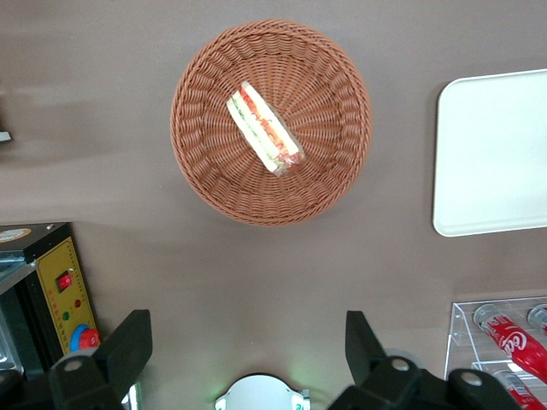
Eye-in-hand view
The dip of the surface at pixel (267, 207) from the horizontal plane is 56 degrees.
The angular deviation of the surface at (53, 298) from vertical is 1 degree.
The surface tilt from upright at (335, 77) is 26 degrees.
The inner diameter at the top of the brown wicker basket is 0.27 m.
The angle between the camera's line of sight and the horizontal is 73 degrees.
